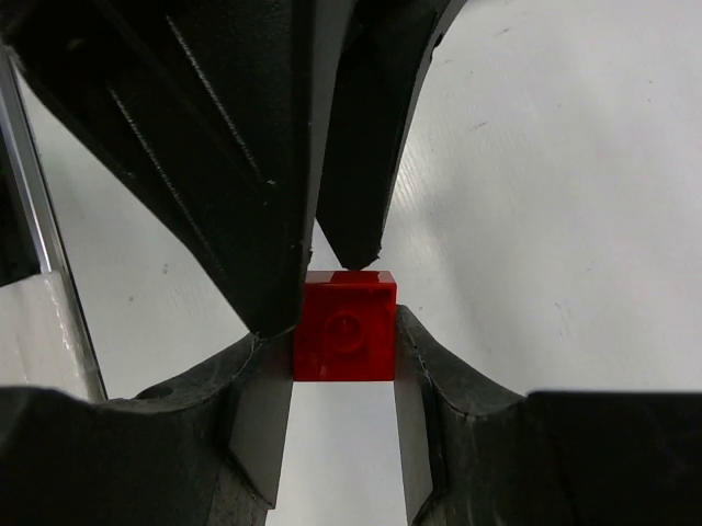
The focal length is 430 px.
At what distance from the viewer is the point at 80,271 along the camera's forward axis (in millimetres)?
381

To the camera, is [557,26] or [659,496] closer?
[659,496]

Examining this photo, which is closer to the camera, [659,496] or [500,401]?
[659,496]

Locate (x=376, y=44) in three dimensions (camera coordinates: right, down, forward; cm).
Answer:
(0.5, -6.6, 13.1)

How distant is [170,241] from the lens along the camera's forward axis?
0.376m

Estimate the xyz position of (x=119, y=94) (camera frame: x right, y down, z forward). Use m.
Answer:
(-0.048, -0.033, 0.085)

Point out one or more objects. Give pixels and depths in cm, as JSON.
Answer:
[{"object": "red lego", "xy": [344, 326], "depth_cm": 13.0}]

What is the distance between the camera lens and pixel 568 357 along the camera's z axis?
341 mm

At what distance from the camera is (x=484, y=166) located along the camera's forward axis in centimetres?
35.9

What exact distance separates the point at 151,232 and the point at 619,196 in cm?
39.7

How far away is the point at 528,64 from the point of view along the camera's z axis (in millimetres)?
363

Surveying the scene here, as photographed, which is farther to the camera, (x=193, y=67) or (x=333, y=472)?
(x=333, y=472)

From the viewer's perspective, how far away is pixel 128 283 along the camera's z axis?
1.235 feet

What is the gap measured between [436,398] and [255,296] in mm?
46

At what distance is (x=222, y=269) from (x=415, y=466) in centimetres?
5.8

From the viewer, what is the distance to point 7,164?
386mm

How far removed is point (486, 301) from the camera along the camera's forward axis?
13.77 inches

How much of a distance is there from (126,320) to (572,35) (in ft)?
1.493
